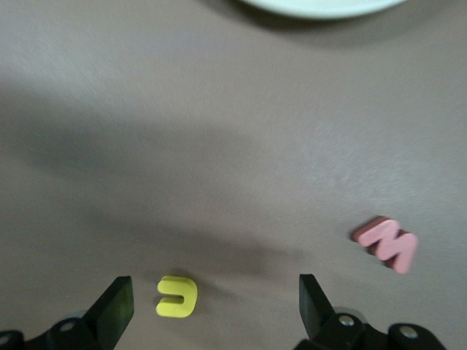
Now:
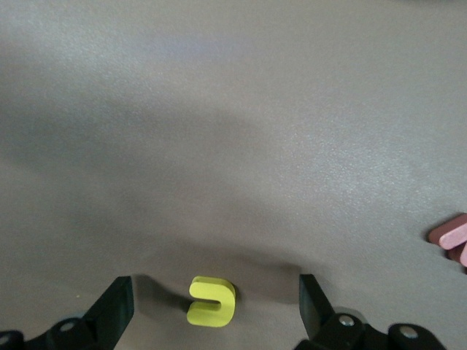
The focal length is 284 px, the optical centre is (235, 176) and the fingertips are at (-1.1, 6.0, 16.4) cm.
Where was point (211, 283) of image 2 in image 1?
[177, 281]
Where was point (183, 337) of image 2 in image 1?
[154, 326]
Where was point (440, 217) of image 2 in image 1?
[361, 220]
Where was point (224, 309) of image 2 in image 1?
[187, 302]
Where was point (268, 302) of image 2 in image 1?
[226, 294]
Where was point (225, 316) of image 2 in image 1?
[187, 308]
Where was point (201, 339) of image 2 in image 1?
[170, 328]
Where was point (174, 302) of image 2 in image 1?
[146, 298]
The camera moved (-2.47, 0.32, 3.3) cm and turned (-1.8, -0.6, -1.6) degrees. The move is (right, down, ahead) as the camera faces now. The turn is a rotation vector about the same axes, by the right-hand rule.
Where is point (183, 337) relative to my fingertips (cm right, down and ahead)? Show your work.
In image 1: (154, 326)
Lens distortion: small
With the camera's turn undone = (154, 326) rotated by (1.8, 0.6, 1.6) degrees = (154, 312)
Parallax in x = 154 − 183 = -29 px
Pixels from centre = 154 − 235 = -81 px
Depth = (focal length × move right − pixels from centre × move ahead) ÷ parallax = (284 × (-2.47) − (-81) × 3.3) ÷ (-29) = (-701.48 − (-267.3)) ÷ (-29) = -434.18 ÷ (-29) = 15.0 cm
Right of the camera = (x − centre x) × depth ÷ focal length = (183 − 235) × 15.0 ÷ 284 = -2.7 cm
Down from the camera = (y − centre y) × depth ÷ focal length = (337 − 176) × 15.0 ÷ 284 = 8.5 cm
From the fingertips = (right, down, depth) − fingertips = (-2.7, 8.5, 15.0) − (-1.1, 6.0, 16.4) = (-1.6, 2.5, -1.4) cm
If I closed now, would that point be between the fingertips? no
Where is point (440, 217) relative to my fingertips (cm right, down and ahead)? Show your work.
In image 1: (361, 220)
Lens distortion: small
With the camera's turn undone = (361, 220) rotated by (1.8, 0.6, 1.6) degrees = (363, 215)
Parallax in x = 363 − 440 = -77 px
Pixels from centre = 363 − 235 = 128 px
Depth = (focal length × move right − pixels from centre × move ahead) ÷ parallax = (284 × (-2.47) − 128 × 3.3) ÷ (-77) = (-701.48 − 422.4) ÷ (-77) = -1123.88 ÷ (-77) = 14.6 cm
Right of the camera ≈ 10.7 cm
Down from the camera ≈ 2.2 cm
From the fingertips = (right, down, depth) − fingertips = (10.7, 2.2, 14.6) − (-1.1, 6.0, 16.4) = (11.8, -3.8, -1.8) cm
If I closed now, would that point be between the fingertips? no
